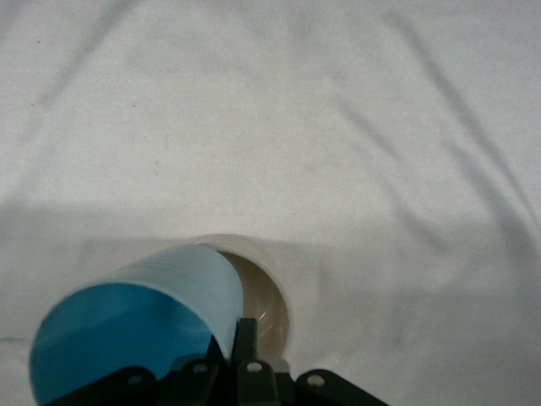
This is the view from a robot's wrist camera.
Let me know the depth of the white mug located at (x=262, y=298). approximately 0.293 m
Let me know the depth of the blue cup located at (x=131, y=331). approximately 0.195 m
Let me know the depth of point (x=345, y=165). approximately 0.294 m
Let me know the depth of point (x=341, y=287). approximately 0.298 m
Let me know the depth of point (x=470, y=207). approximately 0.300 m
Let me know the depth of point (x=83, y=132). approximately 0.283 m
